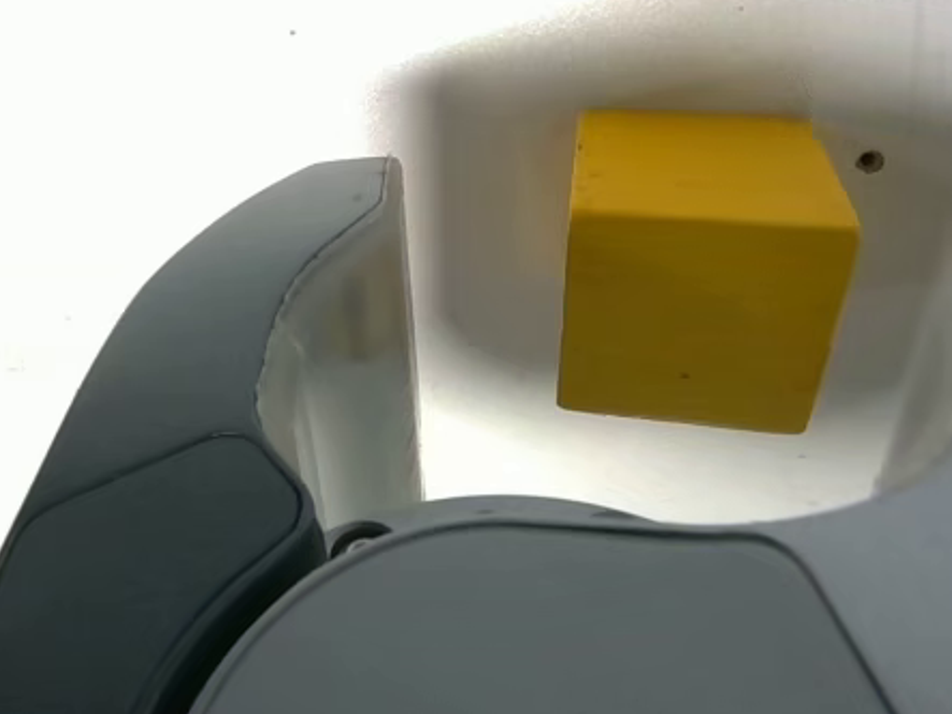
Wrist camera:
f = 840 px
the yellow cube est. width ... 39 mm
